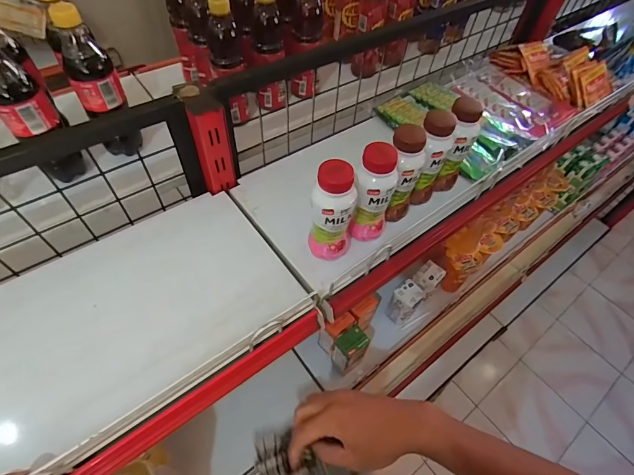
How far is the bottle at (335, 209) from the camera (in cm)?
43.4
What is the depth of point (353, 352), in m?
0.624
